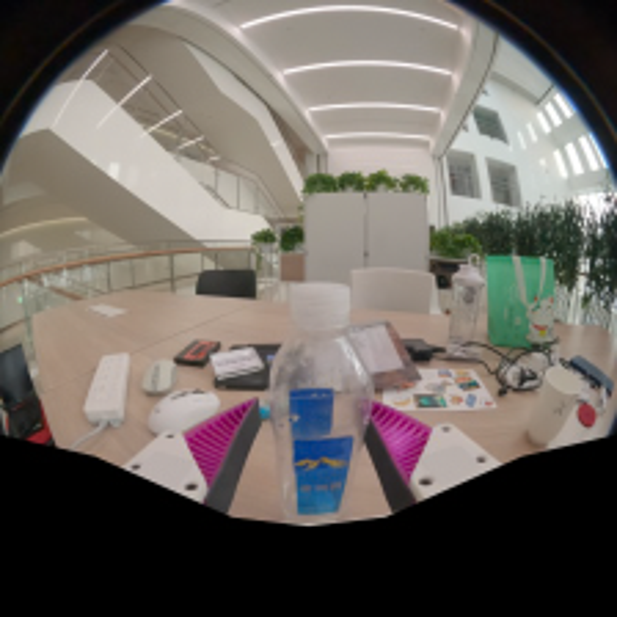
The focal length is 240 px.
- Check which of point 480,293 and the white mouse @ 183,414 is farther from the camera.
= point 480,293
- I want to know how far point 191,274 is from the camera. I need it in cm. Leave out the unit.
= 453.8
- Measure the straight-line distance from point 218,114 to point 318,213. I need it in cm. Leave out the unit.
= 372.2
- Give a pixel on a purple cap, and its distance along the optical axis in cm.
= Not in view
